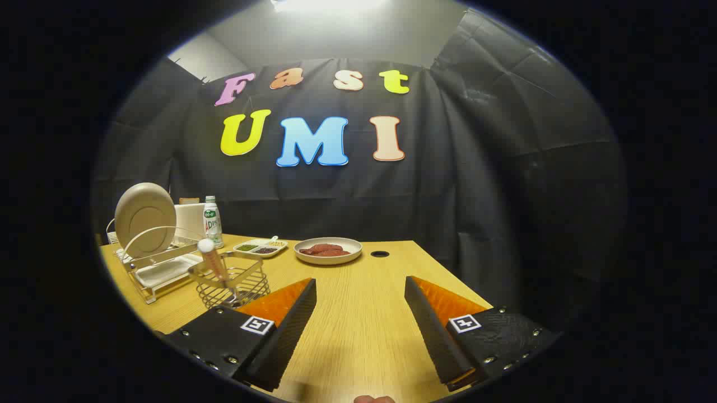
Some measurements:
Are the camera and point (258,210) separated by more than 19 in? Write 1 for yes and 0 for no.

1

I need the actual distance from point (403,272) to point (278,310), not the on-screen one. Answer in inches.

Around 13 in.

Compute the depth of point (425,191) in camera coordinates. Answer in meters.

0.87 m, roughly.

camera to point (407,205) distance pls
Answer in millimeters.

Around 869 mm.

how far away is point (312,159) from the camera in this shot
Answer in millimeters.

About 812 mm.

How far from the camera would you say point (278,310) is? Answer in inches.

Point (278,310) sits about 3 in away.

